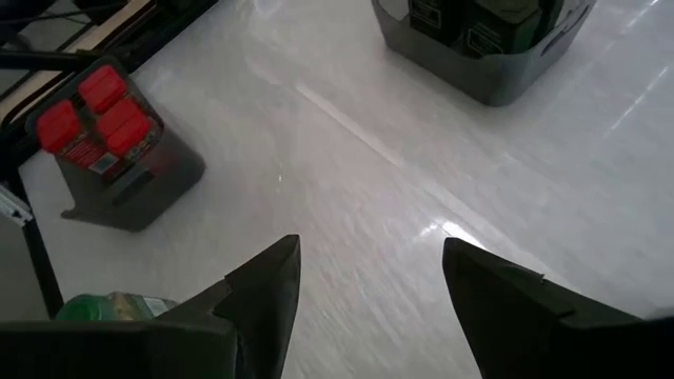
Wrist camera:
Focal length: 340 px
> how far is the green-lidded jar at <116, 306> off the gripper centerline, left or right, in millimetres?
For the green-lidded jar at <116, 306>: 195 millimetres left.
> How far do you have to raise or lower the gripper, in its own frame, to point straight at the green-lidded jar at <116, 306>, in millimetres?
Move 130 millimetres down.
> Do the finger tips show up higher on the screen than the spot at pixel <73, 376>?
Yes.
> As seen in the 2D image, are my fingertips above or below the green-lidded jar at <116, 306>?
The fingertips appear above the green-lidded jar at <116, 306> in the 2D image.
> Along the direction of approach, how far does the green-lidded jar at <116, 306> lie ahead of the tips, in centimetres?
12.8 centimetres more.
